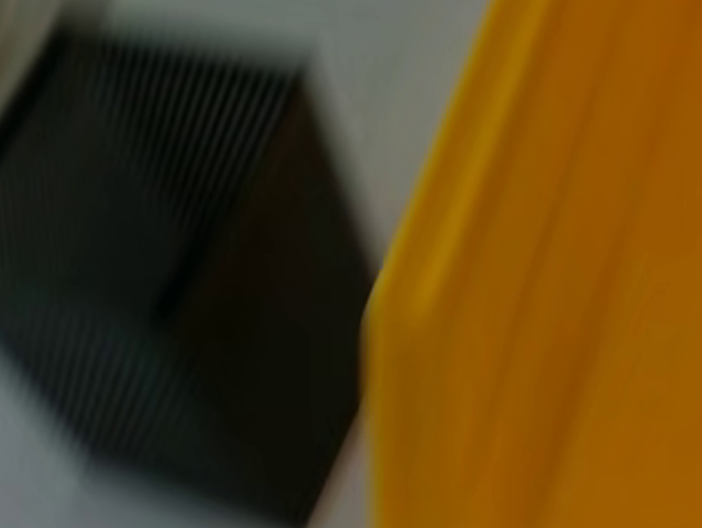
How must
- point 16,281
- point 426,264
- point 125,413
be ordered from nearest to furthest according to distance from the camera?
point 426,264 → point 16,281 → point 125,413

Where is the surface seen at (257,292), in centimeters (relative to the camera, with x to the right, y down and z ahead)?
(-2.1, 0.7, 30.8)

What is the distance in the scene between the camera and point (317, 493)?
1.210 ft

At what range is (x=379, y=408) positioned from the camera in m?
0.265

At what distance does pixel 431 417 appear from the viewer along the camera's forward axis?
271 millimetres

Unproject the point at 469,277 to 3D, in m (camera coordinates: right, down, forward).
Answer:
(0.023, 0.003, 0.272)

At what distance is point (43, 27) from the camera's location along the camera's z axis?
0.479 m

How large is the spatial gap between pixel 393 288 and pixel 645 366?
131 mm

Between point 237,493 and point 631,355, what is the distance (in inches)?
4.36

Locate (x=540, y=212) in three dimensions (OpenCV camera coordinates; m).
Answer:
(0.043, -0.012, 0.310)

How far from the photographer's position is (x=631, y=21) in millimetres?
351

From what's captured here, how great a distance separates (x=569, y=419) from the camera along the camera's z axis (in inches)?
14.25

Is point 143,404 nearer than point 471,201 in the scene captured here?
No

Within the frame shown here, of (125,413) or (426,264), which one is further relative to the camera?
(125,413)

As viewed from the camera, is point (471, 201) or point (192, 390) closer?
point (471, 201)

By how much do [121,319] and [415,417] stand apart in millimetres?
66

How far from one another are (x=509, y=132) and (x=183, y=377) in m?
0.090

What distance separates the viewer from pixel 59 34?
0.320 metres

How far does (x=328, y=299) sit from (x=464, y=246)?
82 mm

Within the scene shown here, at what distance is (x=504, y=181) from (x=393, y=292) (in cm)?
4.2

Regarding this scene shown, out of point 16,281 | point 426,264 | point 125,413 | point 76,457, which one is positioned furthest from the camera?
point 76,457

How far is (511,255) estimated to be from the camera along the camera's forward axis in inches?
11.67

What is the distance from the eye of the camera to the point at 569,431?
1.185 feet
